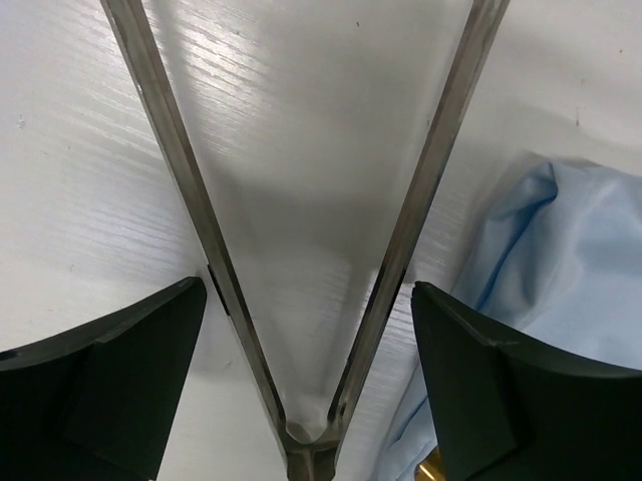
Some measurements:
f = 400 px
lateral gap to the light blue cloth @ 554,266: Right: 3 inches
